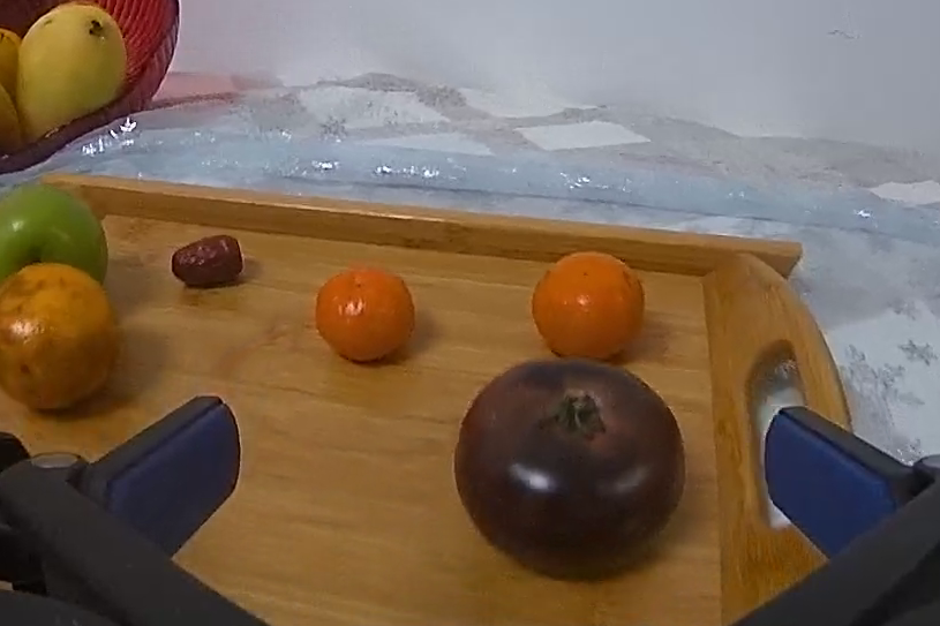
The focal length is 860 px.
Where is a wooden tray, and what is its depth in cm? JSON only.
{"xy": [344, 529], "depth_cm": 24.3}
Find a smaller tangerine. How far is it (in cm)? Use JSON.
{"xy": [363, 304], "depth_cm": 30.5}
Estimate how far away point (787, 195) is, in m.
0.472
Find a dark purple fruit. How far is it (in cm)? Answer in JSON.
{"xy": [569, 451], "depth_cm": 21.9}
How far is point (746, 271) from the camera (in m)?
0.349
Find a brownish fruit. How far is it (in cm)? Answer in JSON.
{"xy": [50, 326], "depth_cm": 25.8}
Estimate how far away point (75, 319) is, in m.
0.264
